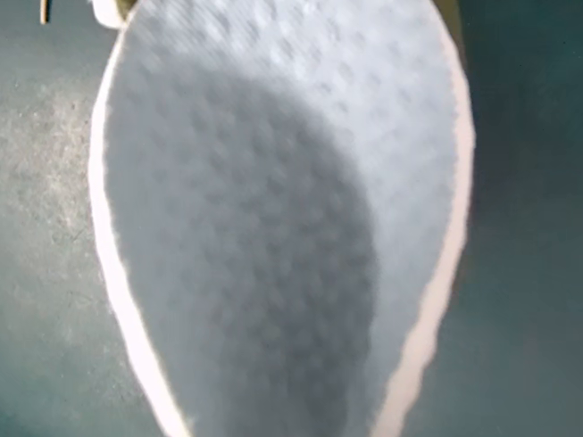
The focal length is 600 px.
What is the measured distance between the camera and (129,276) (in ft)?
0.252

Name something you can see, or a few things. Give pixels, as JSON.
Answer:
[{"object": "insole", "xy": [275, 175]}]

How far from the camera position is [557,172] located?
0.740ft

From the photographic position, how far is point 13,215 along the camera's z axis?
26.2 cm

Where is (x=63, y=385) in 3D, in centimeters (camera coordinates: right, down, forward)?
(-10.4, 6.9, 28.0)

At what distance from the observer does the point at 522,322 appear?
242 mm

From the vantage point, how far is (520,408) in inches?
9.88

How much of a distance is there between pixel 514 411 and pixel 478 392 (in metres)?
0.015

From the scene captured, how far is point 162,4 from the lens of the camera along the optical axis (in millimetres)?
76

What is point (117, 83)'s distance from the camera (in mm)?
76

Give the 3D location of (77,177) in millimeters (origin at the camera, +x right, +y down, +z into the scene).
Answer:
(-92, -17, 253)

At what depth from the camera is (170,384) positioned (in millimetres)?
78
